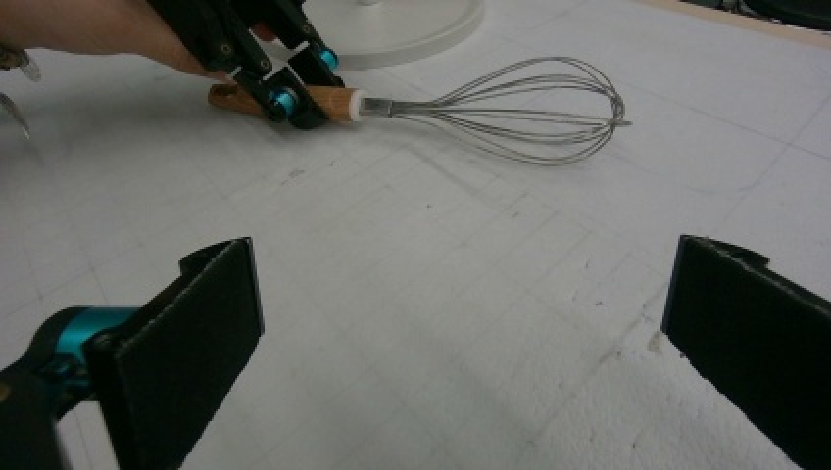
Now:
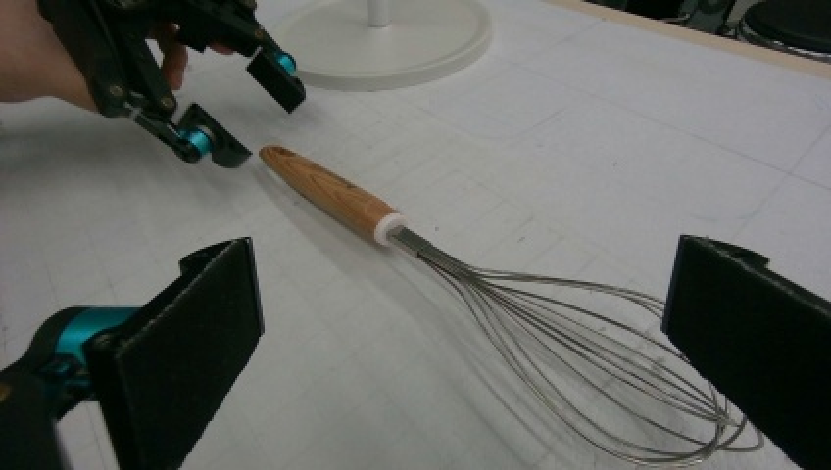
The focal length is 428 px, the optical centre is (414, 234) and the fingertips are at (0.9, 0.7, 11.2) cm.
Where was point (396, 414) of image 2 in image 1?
[387, 392]
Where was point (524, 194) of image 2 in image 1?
[518, 170]
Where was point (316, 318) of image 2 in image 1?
[305, 298]
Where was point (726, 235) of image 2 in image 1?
[724, 208]
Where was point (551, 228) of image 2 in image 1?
[546, 202]
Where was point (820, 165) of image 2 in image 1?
[820, 136]
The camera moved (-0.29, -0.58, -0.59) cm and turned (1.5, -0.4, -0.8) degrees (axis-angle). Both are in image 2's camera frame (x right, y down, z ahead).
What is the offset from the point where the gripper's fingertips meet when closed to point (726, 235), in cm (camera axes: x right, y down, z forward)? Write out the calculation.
Same point in image 1: (724, 208)
Lens distortion: small
Without the rotation = (724, 208) rotated by (-1.5, 0.4, 0.8) degrees = (728, 223)
Parallax in y = 223 - 235 = -12 px
Pixels from centre = 223 - 234 = -11 px
Depth = (focal length * move down - pixels from centre * move ahead) / parallax = (428 * (-0.58) - (-11) * (-0.59)) / (-12) = (-248.24 - 6.49) / (-12) = -254.73 / (-12) = 21.2 cm
Right of the camera ≈ 15.6 cm
Down from the camera ≈ 0.1 cm
Offset = (right, down, depth) - fingertips = (15.6, 0.1, 21.2) - (0.9, 0.7, 11.2) = (14.7, -0.6, 10.0) cm
If I closed now, would that point be between the fingertips? no
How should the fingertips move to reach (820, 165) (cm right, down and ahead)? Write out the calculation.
Same point in image 1: (820, 136)
Lens distortion: small
Without the rotation = (820, 136) rotated by (-1.5, 0.4, 0.8) degrees = (825, 153)
Parallax in y = 153 - 165 = -12 px
Pixels from centre = 153 - 234 = -81 px
Depth = (focal length * move down - pixels from centre * move ahead) / parallax = (428 * (-0.58) - (-81) * (-0.59)) / (-12) = (-248.24 - 47.79) / (-12) = -296.03 / (-12) = 24.7 cm
Right of the camera ≈ 23.6 cm
Down from the camera ≈ -4.0 cm
Offset = (right, down, depth) - fingertips = (23.6, -4.0, 24.7) - (0.9, 0.7, 11.2) = (22.7, -4.7, 13.5) cm
If I closed now, would that point be between the fingertips? no
